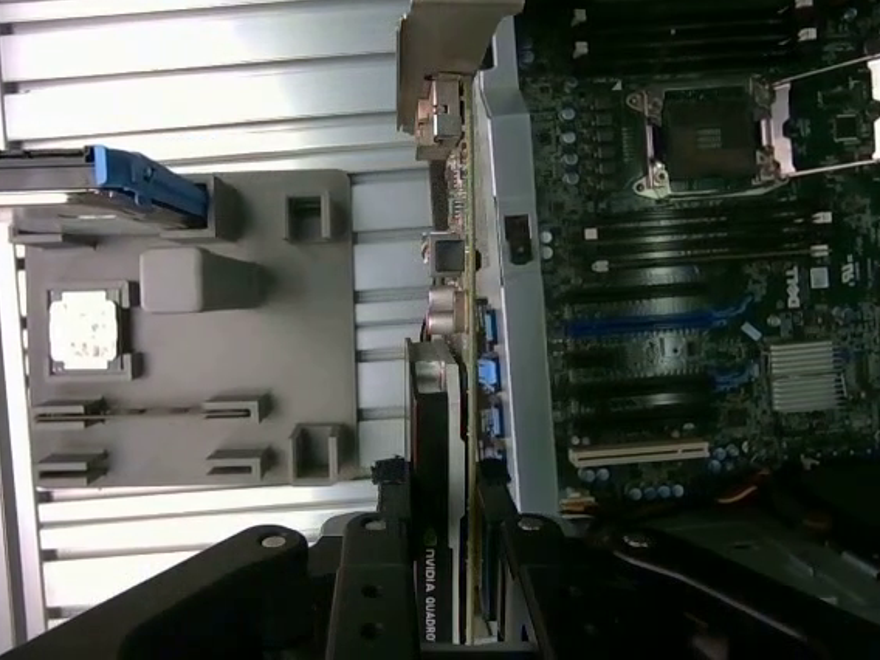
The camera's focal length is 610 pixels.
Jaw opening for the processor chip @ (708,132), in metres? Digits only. 0.061
